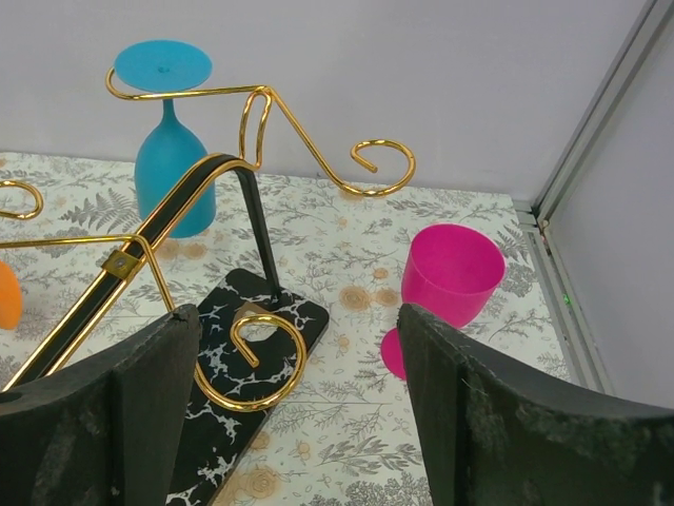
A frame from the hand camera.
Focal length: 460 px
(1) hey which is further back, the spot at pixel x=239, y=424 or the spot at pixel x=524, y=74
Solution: the spot at pixel x=524, y=74
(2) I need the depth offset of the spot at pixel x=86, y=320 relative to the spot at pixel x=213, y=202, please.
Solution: -23.0 centimetres
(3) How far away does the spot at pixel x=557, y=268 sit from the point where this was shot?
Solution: 67.3 centimetres
